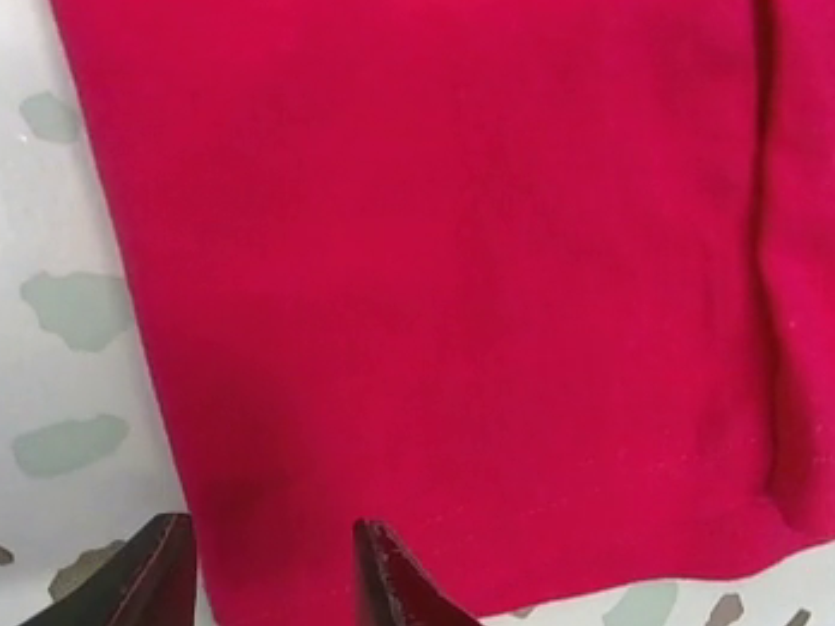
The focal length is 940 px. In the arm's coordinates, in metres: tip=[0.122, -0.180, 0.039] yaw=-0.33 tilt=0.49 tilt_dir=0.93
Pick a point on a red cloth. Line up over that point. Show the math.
Red cloth: pixel (428, 65)
Going straight down, the gripper lands at: (251, 460)
Error right in the image ~ 0.030 m
Error up in the image ~ 0.070 m
Image right, in the arm's axes = (cos(yaw), sin(yaw)) = (cos(-0.33), sin(-0.33)) = (0.946, -0.324)
Image up, in the arm's axes = (-sin(yaw), cos(yaw)) = (0.324, 0.946)
Move = error right * image right + error up * image up = 0.030 * (0.946, -0.324) + 0.070 * (0.324, 0.946) = (0.051, 0.057) m
New position = tip + move = (0.122, -0.180) + (0.051, 0.057) = (0.173, -0.123) m
Distance to move = sqrt(0.051**2 + 0.057**2) = 0.076 m
Lined up to begin with (within 0.02 m)? 0.076 >= 0.02, so no
